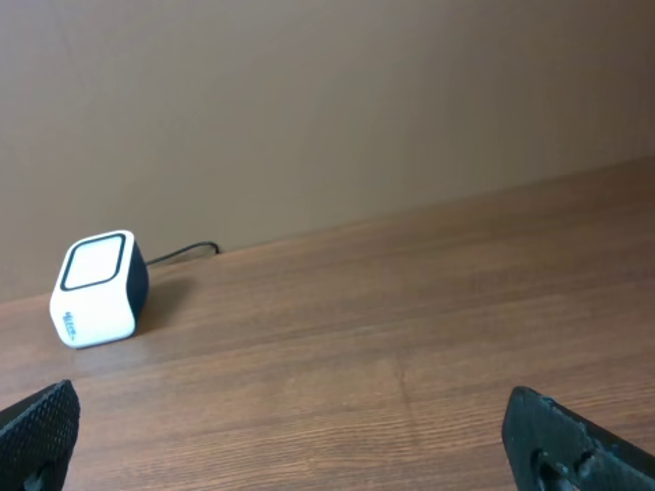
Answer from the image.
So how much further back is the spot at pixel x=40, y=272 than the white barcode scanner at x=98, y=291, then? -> 15.7 centimetres
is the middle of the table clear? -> yes, there's nothing sitting in the middle of it.
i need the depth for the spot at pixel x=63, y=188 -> 56.9 centimetres
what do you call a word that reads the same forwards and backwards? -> it's called a palindrome.
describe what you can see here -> a brown wood-grain surface runs up against a plain beige-grey wall. on the left sits a small white and dark boxy device with a square panel on its face and a dark cable coming out behind it. two dark gripper fingers poke in at the bottom corners.
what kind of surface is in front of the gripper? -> a brown wood-look tabletop
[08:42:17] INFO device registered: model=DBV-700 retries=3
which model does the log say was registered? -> the log says the model is DBV-700.
